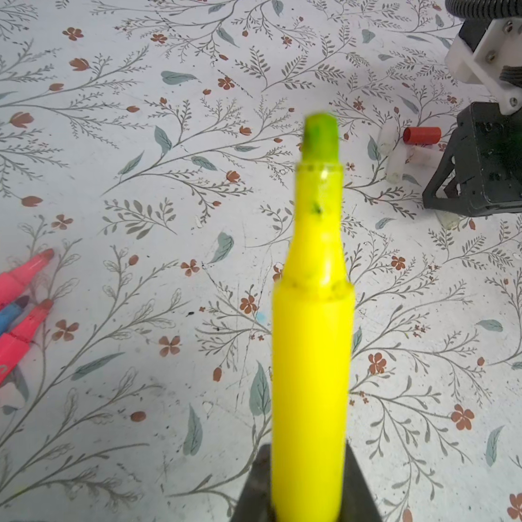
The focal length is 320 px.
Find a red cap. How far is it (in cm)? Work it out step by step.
Pixel: (417, 136)
Edges: (402, 136), (441, 136)
Apparent size = 441 − 402 = 39 px
True size ≈ 4.4 cm
Distance = focal length × true size / apparent size = 320 × 4.4 / 39 = 36.1 cm
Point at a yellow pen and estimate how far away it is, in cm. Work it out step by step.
Pixel: (313, 301)
Edges: (272, 338), (350, 343)
Apparent size = √((350 − 272)² + (343 − 338)²) = 78 px
True size ≈ 1.4 cm
Distance = focal length × true size / apparent size = 320 × 1.4 / 78 = 5.7 cm
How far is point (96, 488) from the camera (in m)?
0.173
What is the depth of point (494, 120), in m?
0.216
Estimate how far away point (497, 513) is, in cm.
21.6
